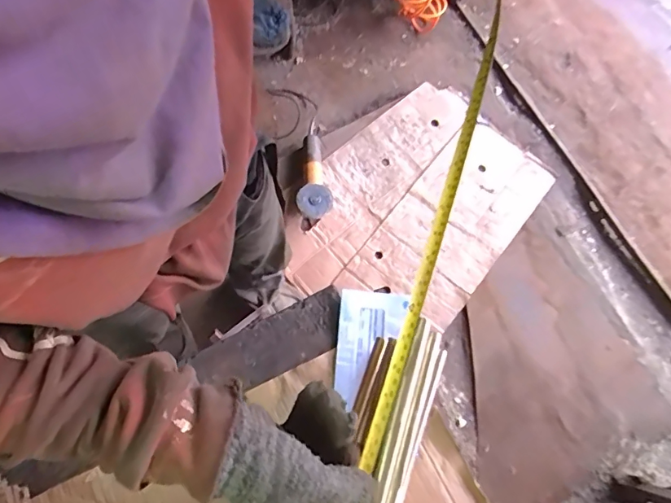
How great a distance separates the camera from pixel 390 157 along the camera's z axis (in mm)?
1381

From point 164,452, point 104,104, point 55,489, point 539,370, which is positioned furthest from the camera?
point 539,370

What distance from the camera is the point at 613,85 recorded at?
1.489 meters

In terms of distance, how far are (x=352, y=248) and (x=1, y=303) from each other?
1.105 meters

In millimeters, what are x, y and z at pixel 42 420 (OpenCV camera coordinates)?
(-200, 115, 297)

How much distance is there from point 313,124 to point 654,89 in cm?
101.9

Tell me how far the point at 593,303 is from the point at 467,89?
72.1 cm

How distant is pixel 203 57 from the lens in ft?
0.839

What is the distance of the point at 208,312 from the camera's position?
1233 mm

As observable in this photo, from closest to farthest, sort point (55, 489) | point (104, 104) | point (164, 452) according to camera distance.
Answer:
point (104, 104)
point (164, 452)
point (55, 489)

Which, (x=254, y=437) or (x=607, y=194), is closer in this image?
(x=254, y=437)

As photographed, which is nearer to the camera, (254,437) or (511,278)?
(254,437)

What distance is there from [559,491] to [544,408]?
0.192 metres

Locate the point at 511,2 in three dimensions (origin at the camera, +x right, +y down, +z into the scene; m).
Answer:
(0.543, -0.775, 1.495)

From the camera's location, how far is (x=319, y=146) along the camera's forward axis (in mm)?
1352

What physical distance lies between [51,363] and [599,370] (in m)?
1.315

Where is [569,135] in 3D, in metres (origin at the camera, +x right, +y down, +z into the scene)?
(0.706, -0.353, 1.478)

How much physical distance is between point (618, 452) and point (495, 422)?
285 mm

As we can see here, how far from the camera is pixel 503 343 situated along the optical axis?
1273 millimetres

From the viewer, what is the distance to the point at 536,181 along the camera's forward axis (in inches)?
54.74

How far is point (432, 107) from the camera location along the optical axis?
141.2cm

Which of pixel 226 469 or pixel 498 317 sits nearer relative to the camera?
pixel 226 469

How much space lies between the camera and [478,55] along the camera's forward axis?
1490 mm
